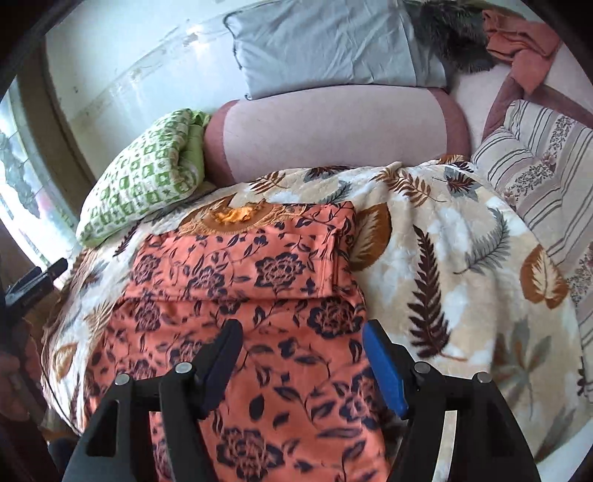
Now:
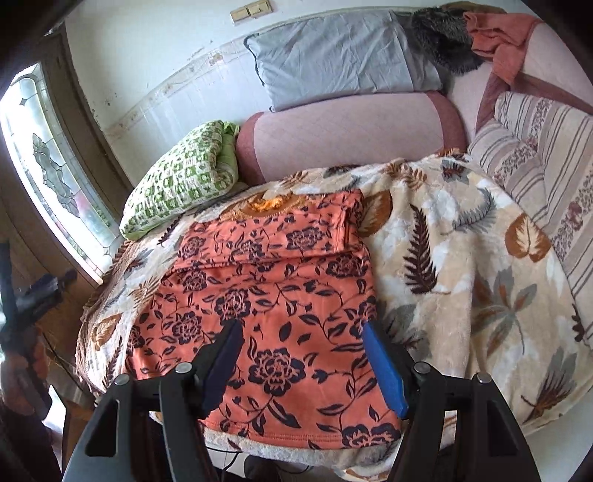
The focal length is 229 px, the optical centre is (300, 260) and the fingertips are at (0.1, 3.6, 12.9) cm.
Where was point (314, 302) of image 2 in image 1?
[292, 371]
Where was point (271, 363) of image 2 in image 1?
[242, 444]
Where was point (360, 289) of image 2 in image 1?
[354, 356]
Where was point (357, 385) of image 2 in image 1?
[348, 478]
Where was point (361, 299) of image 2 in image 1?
[355, 369]
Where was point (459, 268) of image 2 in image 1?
[480, 330]
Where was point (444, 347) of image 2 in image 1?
[454, 430]
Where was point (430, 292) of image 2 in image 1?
[440, 355]
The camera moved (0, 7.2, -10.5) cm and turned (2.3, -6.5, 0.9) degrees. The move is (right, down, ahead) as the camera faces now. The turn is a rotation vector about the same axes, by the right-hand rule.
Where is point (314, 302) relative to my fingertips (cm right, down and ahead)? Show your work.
In image 1: (292, 371)
Lens distortion: too large to triangulate
Depth by eye ≈ 33.5 cm
Right of the camera = (x − centre x) × depth ÷ focal length = (314 − 300) × 33.5 ÷ 229 = 2.0 cm
Down from the camera = (y − centre y) × depth ÷ focal length = (302 − 260) × 33.5 ÷ 229 = 6.1 cm
From the fingertips = (right, down, depth) − fingertips = (2.0, 6.1, 33.5) − (0.1, 3.6, 12.9) = (1.9, 2.5, 20.6) cm
If I closed now, would that point be between the fingertips? no
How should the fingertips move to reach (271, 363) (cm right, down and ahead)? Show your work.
In image 1: (242, 444)
Lens distortion: too large to triangulate
Depth by eye ≈ 28.9 cm
Right of the camera ≈ -3.9 cm
Down from the camera ≈ 14.0 cm
From the fingertips = (right, down, depth) − fingertips = (-3.9, 14.0, 28.9) − (0.1, 3.6, 12.9) = (-4.0, 10.4, 16.0) cm
If I closed now, would that point be between the fingertips? no
